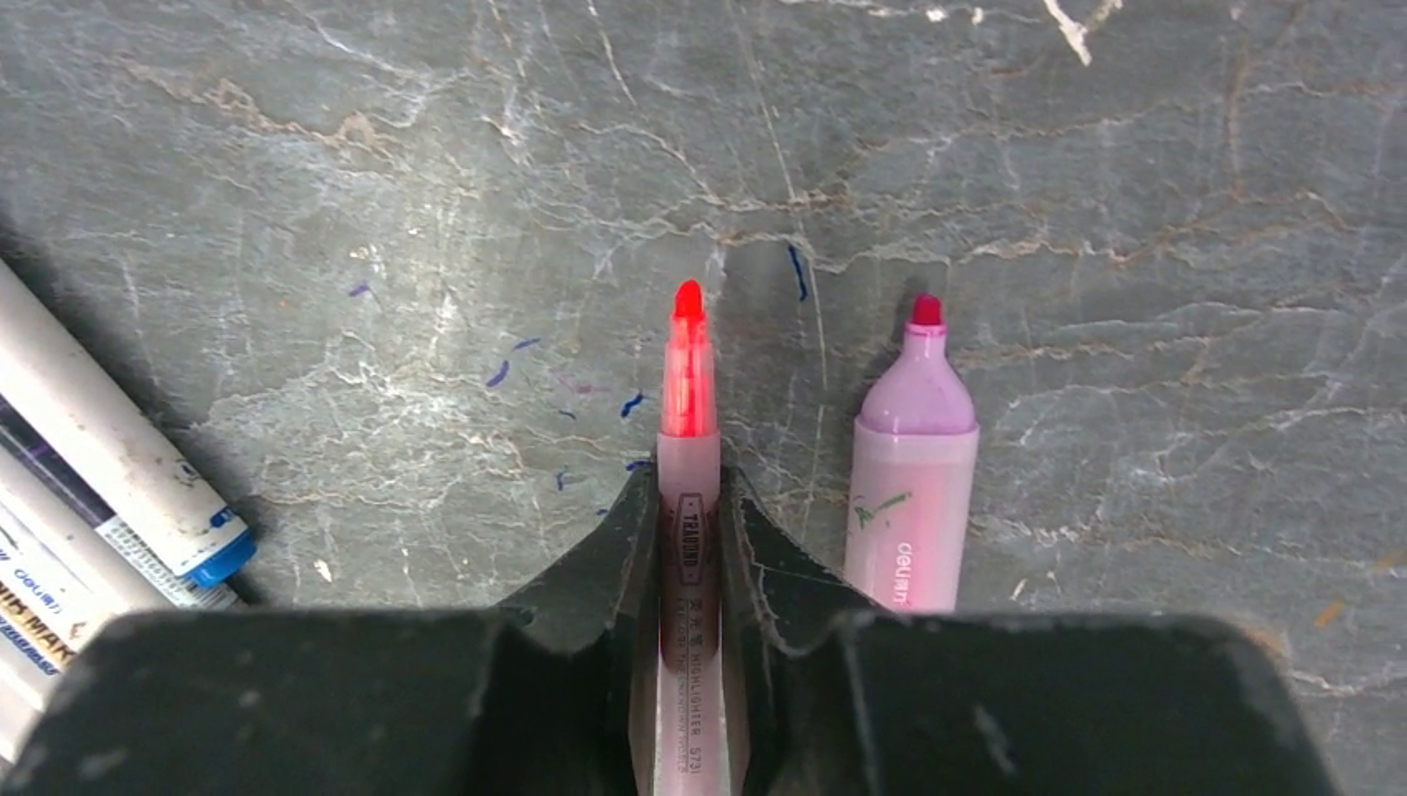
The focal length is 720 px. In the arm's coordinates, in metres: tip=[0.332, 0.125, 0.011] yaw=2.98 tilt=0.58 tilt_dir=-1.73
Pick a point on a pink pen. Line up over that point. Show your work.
Pink pen: pixel (691, 672)
Where the gripper would land: (692, 480)
Gap right in the image ≈ 0.000 m
Gap up in the image ≈ -0.022 m
Image right, in the arm's axes = (cos(yaw), sin(yaw)) = (cos(2.98), sin(2.98)) = (-0.987, 0.161)
Image up, in the arm's axes = (-sin(yaw), cos(yaw)) = (-0.161, -0.987)
Move = gap right × image right + gap up × image up = 0.000 × (-0.987, 0.161) + (-0.022) × (-0.161, -0.987) = (0.004, 0.022) m
Goal = tip + move = (0.332, 0.125) + (0.004, 0.022) = (0.336, 0.147) m
Distance to move = √(0.004² + 0.022²) = 0.022 m
Lined up before the move (within 0.02 m)? 0.022 ≥ 0.02, so no
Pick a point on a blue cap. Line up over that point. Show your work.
Blue cap: pixel (221, 564)
Where the gripper would land: (692, 480)
Gap right in the image ≈ -0.099 m
Gap up in the image ≈ -0.016 m
Image right, in the arm's axes = (cos(yaw), sin(yaw)) = (cos(2.98), sin(2.98)) = (-0.987, 0.161)
Image up, in the arm's axes = (-sin(yaw), cos(yaw)) = (-0.161, -0.987)
Move = gap right × image right + gap up × image up = -0.099 × (-0.987, 0.161) + (-0.016) × (-0.161, -0.987) = (0.100, 0.000) m
Goal = tip + move = (0.332, 0.125) + (0.100, 0.000) = (0.432, 0.125) m
Distance to move = √(0.100² + 0.000²) = 0.100 m
Lined up before the move (within 0.02 m)? 0.100 ≥ 0.02, so no
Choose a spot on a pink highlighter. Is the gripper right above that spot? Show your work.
Pink highlighter: pixel (916, 423)
Where the gripper would land: (692, 480)
Gap right in the image ≈ 0.042 m
Gap up in the image ≈ 0.017 m
Image right, in the arm's axes = (cos(yaw), sin(yaw)) = (cos(2.98), sin(2.98)) = (-0.987, 0.161)
Image up, in the arm's axes = (-sin(yaw), cos(yaw)) = (-0.161, -0.987)
Move = gap right × image right + gap up × image up = 0.042 × (-0.987, 0.161) + 0.017 × (-0.161, -0.987) = (-0.044, -0.010) m
Goal = tip + move = (0.332, 0.125) + (-0.044, -0.010) = (0.288, 0.115) m
Distance to move = √((-0.044)² + (-0.010)²) = 0.045 m
Lined up (within 0.02 m)? 0.045 ≥ 0.02, so no
